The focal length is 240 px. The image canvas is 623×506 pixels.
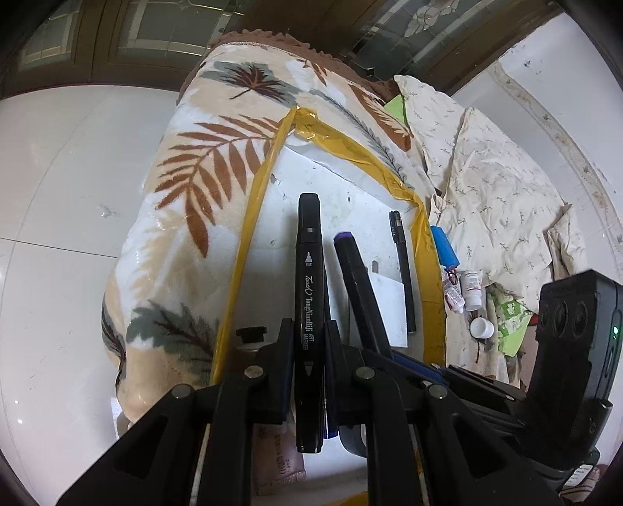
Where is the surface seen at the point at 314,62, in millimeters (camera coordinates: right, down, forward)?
(11, -416, 371)

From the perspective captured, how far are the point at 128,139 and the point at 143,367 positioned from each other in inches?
31.36

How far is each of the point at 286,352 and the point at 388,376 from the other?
0.04 m

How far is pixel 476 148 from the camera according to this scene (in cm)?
42.5

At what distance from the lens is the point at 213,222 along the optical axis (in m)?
0.16

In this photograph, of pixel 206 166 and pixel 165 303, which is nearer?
pixel 165 303

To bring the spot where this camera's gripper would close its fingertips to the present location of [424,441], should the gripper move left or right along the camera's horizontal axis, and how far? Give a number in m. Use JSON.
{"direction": "right", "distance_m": 0.036}

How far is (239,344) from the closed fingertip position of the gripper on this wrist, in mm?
39

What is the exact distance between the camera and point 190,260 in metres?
0.14

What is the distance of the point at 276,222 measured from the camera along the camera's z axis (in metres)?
0.18

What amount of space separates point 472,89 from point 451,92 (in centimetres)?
12.2

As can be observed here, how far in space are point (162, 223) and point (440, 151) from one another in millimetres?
534

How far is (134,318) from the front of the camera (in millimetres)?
119

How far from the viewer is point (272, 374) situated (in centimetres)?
7.9

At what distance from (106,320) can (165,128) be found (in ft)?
2.53

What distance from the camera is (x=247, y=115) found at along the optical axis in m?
0.21

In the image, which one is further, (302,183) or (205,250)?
(302,183)

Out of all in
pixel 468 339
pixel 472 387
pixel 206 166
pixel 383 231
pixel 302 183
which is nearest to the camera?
pixel 472 387

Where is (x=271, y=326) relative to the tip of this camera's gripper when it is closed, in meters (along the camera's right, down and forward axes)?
(-0.024, 0.005, 0.017)

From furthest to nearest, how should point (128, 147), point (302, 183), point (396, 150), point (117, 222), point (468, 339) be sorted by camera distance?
point (128, 147) > point (117, 222) > point (396, 150) > point (468, 339) > point (302, 183)

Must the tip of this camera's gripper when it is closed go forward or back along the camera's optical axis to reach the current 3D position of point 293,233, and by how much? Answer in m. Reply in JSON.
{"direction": "forward", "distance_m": 0.055}

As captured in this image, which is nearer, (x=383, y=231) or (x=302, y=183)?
(x=302, y=183)

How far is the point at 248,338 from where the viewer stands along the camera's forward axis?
124mm

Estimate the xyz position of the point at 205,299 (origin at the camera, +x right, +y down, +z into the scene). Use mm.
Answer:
(-64, 22, 137)

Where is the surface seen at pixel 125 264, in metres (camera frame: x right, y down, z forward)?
(-0.127, 0.000, 0.131)

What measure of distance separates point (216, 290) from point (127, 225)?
1.736 feet

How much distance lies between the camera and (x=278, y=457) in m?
0.11
